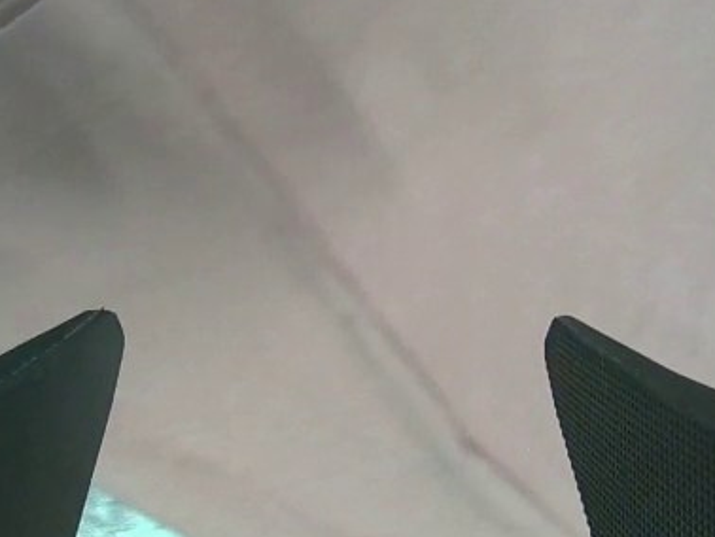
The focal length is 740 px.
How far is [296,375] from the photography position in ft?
0.759

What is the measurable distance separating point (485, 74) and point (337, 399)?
0.113 metres

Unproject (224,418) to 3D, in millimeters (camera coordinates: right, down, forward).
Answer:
(-42, 47, 234)

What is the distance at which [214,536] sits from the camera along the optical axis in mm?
264

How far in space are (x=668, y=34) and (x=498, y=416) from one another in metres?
0.139

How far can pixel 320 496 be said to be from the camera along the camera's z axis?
10.53 inches

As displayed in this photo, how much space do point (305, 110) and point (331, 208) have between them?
0.030 meters

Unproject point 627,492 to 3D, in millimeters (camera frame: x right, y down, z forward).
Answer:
(39, 33, 110)

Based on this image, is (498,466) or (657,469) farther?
(498,466)

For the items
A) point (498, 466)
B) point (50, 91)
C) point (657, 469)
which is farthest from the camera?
point (498, 466)

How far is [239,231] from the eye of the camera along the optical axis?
0.197m

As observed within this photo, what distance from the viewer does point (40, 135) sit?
6.63 inches

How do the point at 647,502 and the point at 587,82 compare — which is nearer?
the point at 647,502

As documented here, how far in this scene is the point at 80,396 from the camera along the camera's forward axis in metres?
0.129

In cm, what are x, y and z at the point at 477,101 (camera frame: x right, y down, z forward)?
(3.1, -4.4, 19.5)

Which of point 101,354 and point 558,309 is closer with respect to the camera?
point 101,354

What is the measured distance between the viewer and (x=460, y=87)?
19.1cm

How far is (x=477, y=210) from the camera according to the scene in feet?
0.704

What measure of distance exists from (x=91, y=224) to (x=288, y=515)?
0.137m

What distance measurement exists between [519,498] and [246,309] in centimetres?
15.3

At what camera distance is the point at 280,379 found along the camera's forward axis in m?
0.231

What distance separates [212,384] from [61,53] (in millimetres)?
107

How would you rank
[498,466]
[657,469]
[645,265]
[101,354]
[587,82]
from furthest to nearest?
[498,466] → [645,265] → [587,82] → [101,354] → [657,469]
